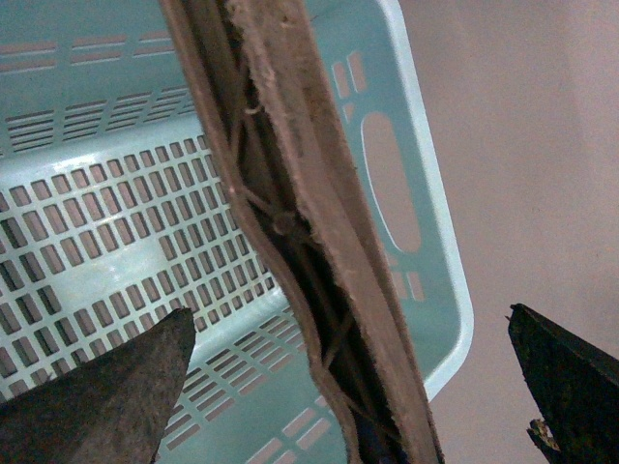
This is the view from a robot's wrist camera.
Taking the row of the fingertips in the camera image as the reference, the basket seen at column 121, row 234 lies above it.
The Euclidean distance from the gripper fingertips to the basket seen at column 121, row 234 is 26.6 centimeters.
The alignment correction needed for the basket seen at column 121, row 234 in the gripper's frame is 16.1 centimeters to the left and 8.5 centimeters down.
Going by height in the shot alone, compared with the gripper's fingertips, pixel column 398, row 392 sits lower.
